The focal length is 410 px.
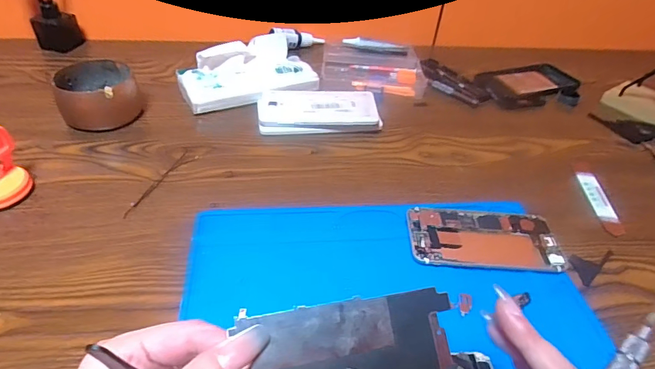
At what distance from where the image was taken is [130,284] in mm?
326

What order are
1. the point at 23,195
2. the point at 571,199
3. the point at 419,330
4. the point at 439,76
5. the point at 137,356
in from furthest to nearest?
the point at 439,76 > the point at 571,199 > the point at 23,195 > the point at 419,330 > the point at 137,356

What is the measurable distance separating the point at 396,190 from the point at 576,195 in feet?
0.651

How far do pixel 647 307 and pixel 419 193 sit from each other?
21.1cm

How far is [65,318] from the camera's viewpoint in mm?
299

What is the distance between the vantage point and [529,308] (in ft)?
1.095

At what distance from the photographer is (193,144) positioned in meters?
0.470

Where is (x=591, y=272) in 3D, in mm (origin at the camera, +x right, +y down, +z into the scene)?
(234, 78, 366)

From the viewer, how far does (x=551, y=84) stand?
64.3 centimetres

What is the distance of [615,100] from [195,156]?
0.606 m

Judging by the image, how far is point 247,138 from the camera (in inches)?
19.19

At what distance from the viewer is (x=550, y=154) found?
0.492 metres

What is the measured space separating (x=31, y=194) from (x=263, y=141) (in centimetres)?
23.2

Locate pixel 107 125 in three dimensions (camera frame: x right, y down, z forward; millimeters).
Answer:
(-257, -69, 482)

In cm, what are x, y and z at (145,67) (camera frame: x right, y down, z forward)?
(-26.5, -17.0, 60.4)

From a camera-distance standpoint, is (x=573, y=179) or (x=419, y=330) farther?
(x=573, y=179)

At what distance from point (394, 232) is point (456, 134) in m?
0.212

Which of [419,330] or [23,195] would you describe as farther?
[23,195]

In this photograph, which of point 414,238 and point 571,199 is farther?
point 571,199

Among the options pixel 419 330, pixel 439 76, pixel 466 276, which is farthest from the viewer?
pixel 439 76

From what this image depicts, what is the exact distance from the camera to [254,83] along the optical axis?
0.533 metres

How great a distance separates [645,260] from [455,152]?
8.27 inches

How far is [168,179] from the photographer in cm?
41.8
